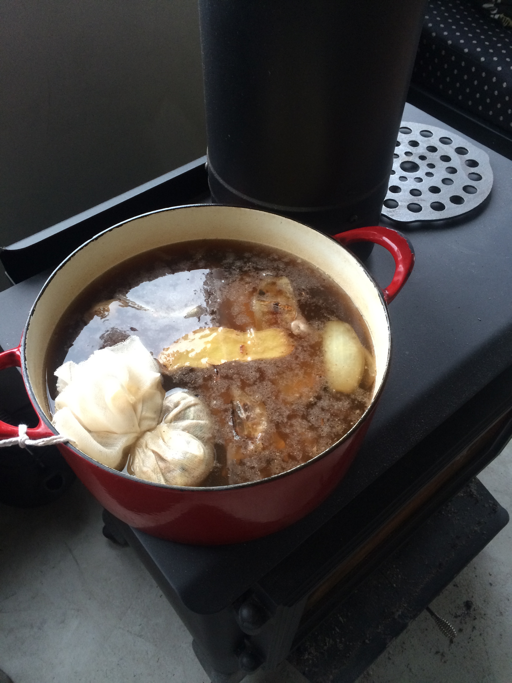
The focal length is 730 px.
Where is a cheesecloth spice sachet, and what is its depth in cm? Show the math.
Position in the image: (108, 401)
Endpoints: (82, 450), (140, 341)
Span in pixels = sqrt((140 - 82)^2 + (450 - 341)^2) = 123 px
Real span: about 8.0 cm
Distance from the camera = focal length * real span / span in pixels = 730 * 8.0 / 123 = 47.5 cm
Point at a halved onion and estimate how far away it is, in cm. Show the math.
Position in the image: (343, 356)
Endpoints: (336, 320), (348, 393)
Span in pixels = sqrt((348 - 336)^2 + (393 - 320)^2) = 74 px
Real span: about 5.4 cm
Distance from the camera = focal length * real span / span in pixels = 730 * 5.4 / 74 = 53.3 cm
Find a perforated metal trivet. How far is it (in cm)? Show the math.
Position in the image: (435, 175)
Endpoints: (389, 185), (490, 164)
Span in pixels = sqrt((490 - 389)^2 + (185 - 164)^2) = 103 px
Real span: about 10.2 cm
Distance from the camera = focal length * real span / span in pixels = 730 * 10.2 / 103 = 72.3 cm
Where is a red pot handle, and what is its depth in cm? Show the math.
Position in the image: (393, 248)
Endpoints: (361, 227), (408, 276)
Span in pixels = sqrt((408 - 361)^2 + (276 - 227)^2) = 68 px
Real span: about 5.0 cm
Distance from the camera = focal length * real span / span in pixels = 730 * 5.0 / 68 = 53.7 cm
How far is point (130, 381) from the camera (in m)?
0.484
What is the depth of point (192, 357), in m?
0.535
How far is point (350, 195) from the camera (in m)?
0.580
